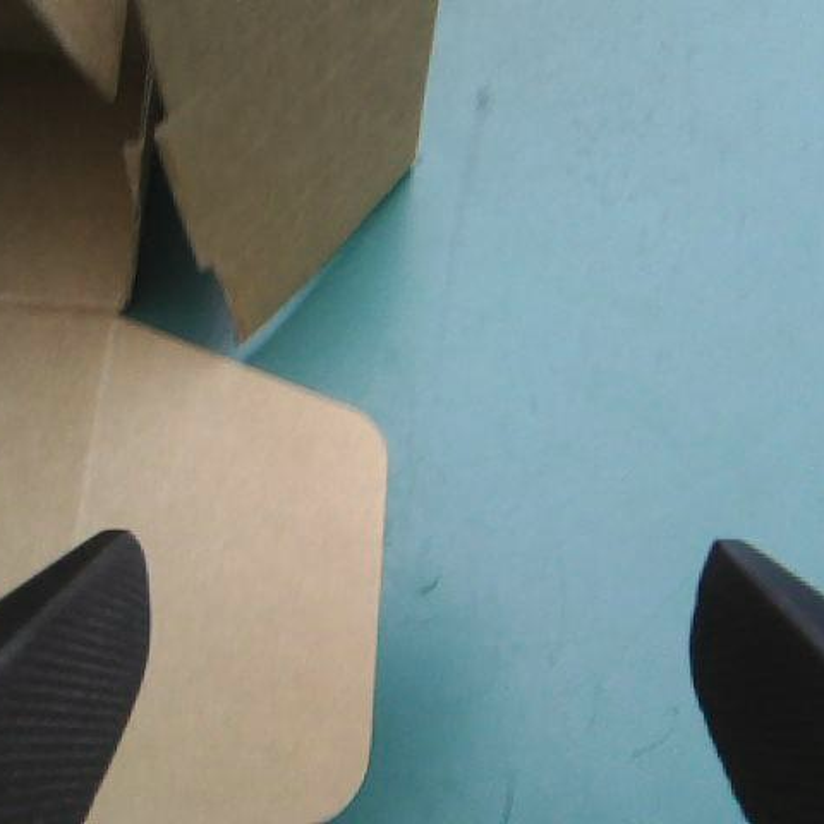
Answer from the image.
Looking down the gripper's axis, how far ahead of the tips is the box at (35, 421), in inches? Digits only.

6.1

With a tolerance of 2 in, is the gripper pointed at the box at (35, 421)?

No.

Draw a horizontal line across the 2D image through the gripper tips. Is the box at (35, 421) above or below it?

Above.

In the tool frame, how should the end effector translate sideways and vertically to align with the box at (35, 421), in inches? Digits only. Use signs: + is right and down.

[-5.0, 1.7]

